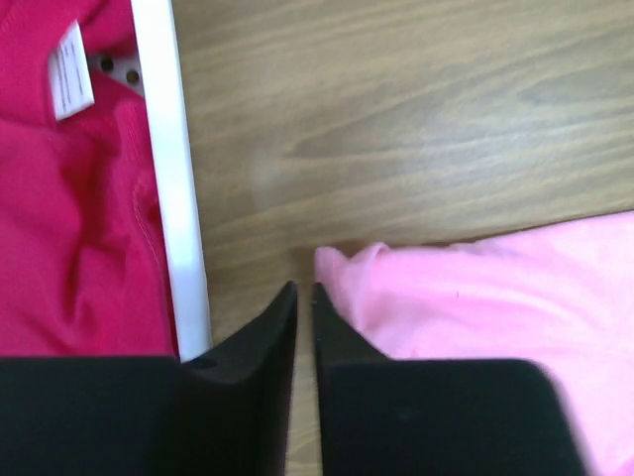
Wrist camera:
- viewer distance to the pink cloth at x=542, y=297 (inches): 8.2
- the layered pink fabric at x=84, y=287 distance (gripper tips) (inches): 3.0
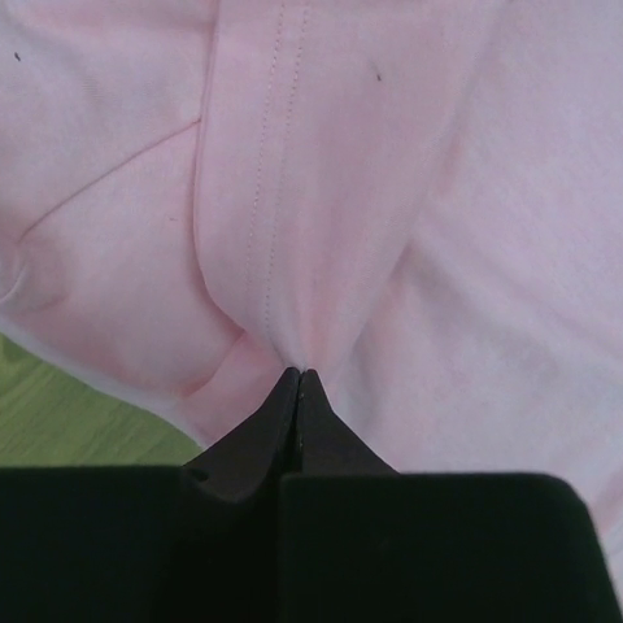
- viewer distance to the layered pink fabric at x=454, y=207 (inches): 6.7
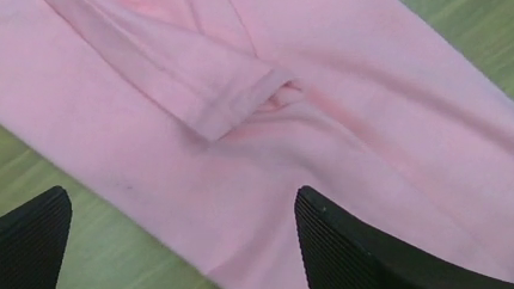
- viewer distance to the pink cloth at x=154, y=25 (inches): 11.3
